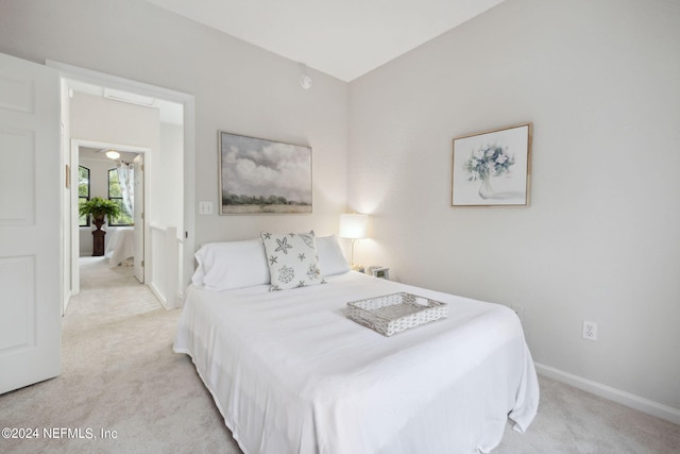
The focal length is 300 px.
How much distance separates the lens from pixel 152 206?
448 cm

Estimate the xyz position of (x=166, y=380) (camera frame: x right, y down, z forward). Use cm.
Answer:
(-117, 103, 203)

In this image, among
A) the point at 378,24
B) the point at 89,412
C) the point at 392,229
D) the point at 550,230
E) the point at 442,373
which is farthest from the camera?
the point at 392,229

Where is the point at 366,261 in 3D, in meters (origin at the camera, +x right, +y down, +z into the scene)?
(0.31, 0.40, 3.53)

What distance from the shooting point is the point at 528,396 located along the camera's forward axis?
5.47 feet

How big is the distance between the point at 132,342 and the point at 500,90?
3.67 metres

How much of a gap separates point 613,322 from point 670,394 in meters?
0.42

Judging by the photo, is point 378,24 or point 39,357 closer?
point 39,357

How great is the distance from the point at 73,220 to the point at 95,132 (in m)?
1.21

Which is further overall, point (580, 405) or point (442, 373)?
point (580, 405)

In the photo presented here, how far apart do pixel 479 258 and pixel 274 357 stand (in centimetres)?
191

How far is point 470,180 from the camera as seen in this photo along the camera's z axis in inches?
98.1

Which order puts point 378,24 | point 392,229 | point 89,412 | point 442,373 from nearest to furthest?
point 442,373 < point 89,412 < point 378,24 < point 392,229

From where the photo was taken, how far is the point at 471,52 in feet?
8.15

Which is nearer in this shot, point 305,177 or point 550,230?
point 550,230

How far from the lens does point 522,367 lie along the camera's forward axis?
1663 millimetres

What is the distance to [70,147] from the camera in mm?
3812

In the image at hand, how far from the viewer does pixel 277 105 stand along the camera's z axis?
305 cm

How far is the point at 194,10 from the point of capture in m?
2.38

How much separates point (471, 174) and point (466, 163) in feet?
0.35

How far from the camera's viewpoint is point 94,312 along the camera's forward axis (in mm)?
3299

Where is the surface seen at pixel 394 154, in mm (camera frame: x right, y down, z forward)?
(573, -757, 3139)

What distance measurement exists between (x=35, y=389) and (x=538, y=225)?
348 cm
